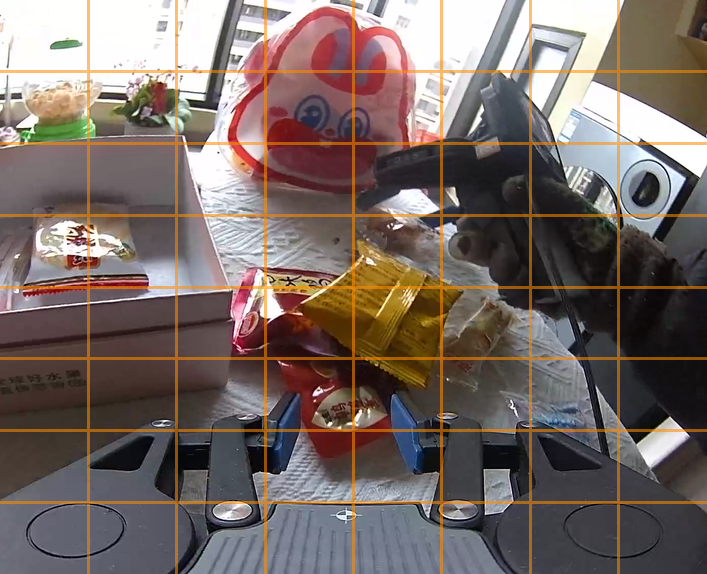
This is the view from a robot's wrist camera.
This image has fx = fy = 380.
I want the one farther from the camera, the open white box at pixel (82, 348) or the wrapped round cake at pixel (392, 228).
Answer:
The wrapped round cake
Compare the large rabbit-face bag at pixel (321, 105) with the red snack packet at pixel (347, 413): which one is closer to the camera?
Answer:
The red snack packet
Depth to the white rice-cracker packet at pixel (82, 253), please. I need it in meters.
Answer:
About 0.197 m
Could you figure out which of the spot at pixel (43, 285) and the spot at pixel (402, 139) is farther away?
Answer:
The spot at pixel (402, 139)
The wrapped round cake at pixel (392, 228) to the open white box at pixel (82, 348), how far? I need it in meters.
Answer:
About 0.298 m
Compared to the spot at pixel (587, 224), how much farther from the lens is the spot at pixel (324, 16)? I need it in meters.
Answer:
About 0.064 m
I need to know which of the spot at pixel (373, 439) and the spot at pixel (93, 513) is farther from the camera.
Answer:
The spot at pixel (373, 439)
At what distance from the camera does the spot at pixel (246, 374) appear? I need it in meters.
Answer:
About 0.202 m
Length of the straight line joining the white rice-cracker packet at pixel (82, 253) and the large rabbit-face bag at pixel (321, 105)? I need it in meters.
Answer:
About 0.254 m
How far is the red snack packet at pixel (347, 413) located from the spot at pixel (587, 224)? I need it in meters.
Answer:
About 0.212 m
